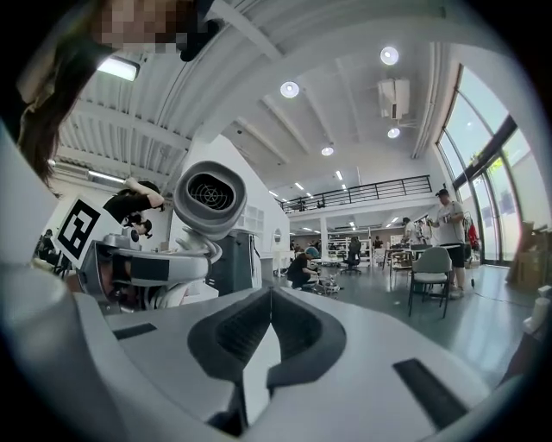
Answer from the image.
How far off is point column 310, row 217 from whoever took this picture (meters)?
6.166 meters.
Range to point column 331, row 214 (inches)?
219.8 inches.
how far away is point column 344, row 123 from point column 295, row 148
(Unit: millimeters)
2639 millimeters.
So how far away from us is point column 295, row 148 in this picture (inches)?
240.2 inches.
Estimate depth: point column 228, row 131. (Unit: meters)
4.741 meters.
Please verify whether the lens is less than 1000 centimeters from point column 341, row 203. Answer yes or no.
Yes.
